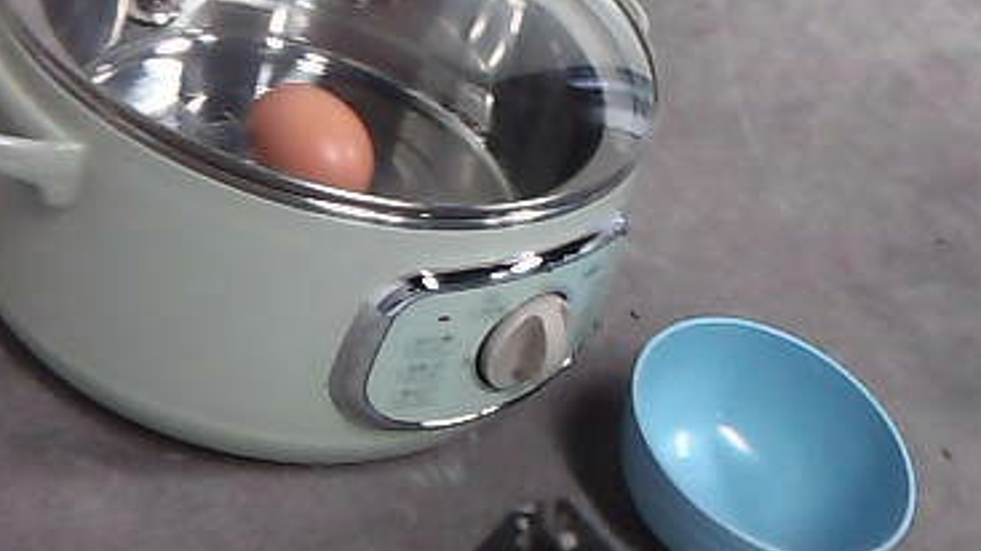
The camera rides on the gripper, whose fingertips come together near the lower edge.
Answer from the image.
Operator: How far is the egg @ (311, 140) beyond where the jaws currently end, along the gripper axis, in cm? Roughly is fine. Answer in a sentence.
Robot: Along the gripper's pointing direction, the egg @ (311, 140) lies ahead of the fingertips by 33 centimeters.
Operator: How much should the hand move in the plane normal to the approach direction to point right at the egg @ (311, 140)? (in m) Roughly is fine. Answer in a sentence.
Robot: To line the gripper up with the egg @ (311, 140) in its own frame, it should move 0.09 meters to the left and 0.03 meters down.
